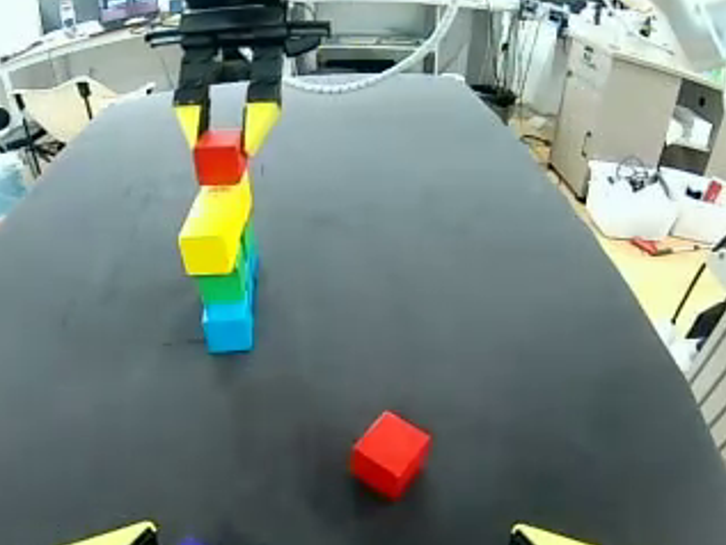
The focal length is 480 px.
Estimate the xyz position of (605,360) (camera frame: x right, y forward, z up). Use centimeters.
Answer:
(18.5, 32.9, -6.0)

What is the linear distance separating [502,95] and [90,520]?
110.41 inches

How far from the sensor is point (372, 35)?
2.790m

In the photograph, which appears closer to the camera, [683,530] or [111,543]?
[111,543]

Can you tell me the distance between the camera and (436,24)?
270.3 centimetres

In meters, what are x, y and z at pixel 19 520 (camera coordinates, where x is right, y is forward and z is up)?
(-0.212, 0.211, -0.144)

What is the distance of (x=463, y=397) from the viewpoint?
30.1 centimetres

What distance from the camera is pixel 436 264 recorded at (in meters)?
0.411

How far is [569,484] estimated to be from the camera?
250 mm

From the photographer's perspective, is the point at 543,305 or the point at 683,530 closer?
the point at 683,530

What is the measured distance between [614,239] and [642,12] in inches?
66.47

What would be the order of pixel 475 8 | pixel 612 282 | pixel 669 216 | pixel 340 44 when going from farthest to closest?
pixel 340 44 > pixel 475 8 > pixel 669 216 > pixel 612 282

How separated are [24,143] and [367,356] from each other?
7.610ft

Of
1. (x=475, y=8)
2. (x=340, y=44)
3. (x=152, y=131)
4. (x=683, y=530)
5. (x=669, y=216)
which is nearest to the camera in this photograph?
(x=683, y=530)

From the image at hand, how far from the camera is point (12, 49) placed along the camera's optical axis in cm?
227.2

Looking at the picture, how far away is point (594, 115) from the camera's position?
1879 millimetres

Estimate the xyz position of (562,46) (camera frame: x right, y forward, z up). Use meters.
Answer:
(1.008, 2.123, 1.182)

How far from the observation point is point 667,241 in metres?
1.919

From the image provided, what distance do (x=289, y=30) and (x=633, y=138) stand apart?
2.093 metres

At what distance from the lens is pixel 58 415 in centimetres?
27.7

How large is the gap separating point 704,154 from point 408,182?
92.02 inches

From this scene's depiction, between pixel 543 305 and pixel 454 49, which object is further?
pixel 454 49

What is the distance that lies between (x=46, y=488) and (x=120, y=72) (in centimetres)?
309.7
